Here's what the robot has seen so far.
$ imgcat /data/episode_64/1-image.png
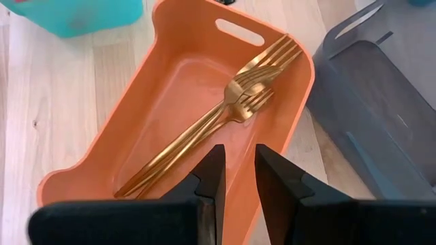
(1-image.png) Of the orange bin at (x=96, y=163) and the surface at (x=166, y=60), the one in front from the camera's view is the orange bin at (x=96, y=163).
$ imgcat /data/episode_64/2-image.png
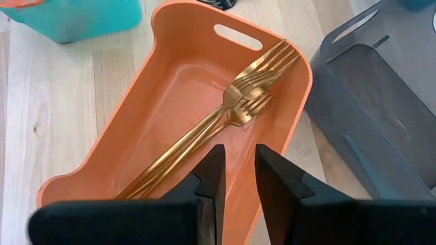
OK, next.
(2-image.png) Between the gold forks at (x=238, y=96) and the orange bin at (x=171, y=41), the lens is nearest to the gold forks.
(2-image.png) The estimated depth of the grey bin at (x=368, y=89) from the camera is ten inches.
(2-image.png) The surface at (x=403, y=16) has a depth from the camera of eleven inches.
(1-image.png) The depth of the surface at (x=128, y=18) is ten inches.
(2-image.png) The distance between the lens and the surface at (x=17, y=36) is ten inches.
